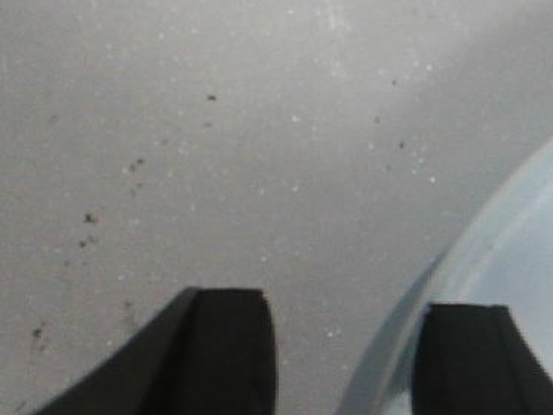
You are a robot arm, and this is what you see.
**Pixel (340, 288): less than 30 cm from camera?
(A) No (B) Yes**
B

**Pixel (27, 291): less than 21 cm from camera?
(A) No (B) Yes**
B

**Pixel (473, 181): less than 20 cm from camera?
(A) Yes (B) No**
A

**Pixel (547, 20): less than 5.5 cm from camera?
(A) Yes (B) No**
B

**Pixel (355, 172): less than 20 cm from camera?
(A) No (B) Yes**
B

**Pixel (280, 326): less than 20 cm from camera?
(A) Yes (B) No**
A

